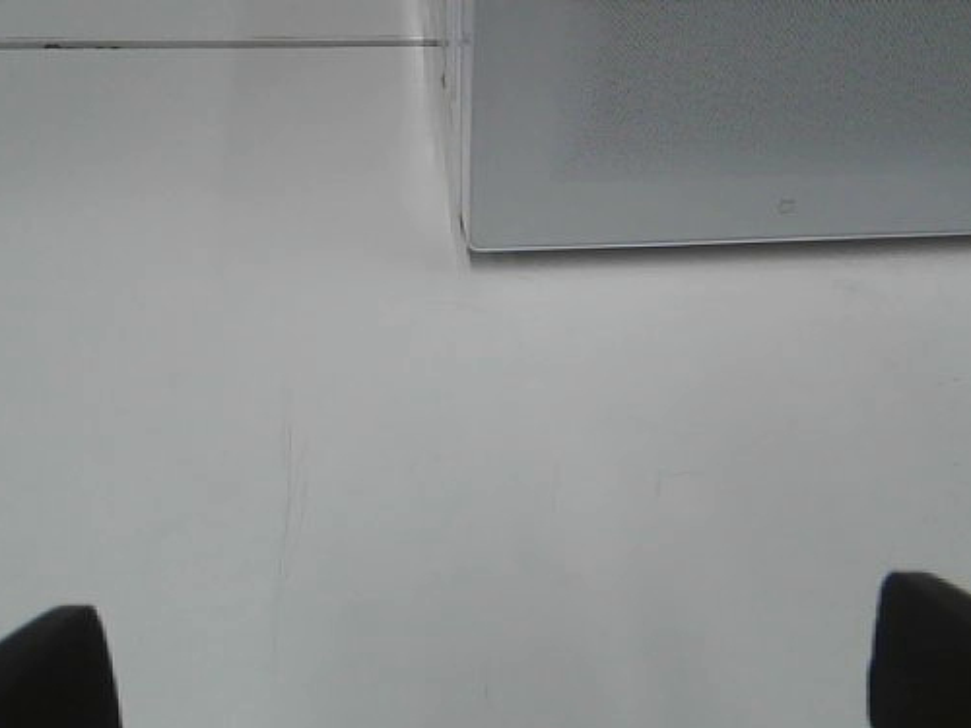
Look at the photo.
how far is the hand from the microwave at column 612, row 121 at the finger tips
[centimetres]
39.7

